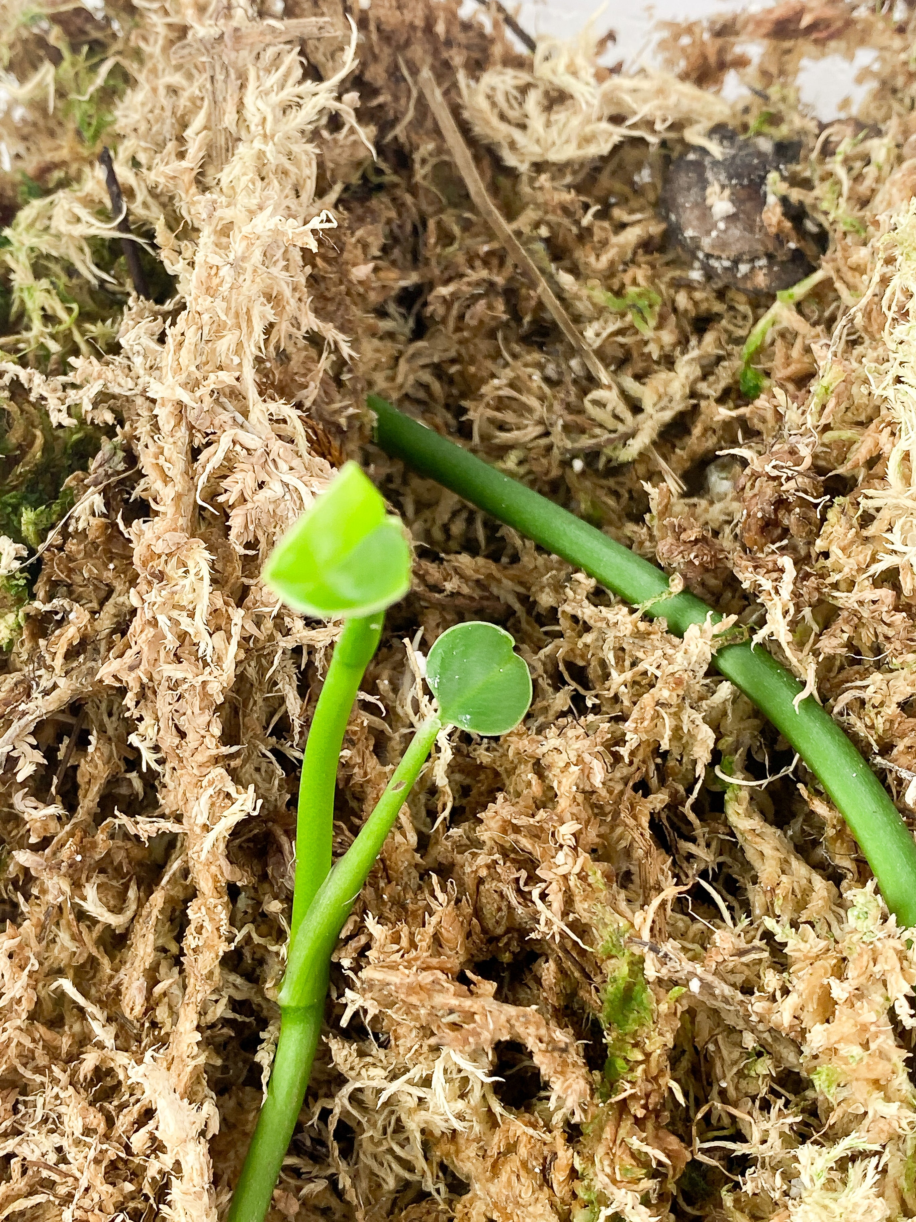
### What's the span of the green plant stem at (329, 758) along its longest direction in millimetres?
27 mm

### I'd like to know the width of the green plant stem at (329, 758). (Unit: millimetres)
3 mm

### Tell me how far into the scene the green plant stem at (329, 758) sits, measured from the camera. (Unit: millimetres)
105 mm

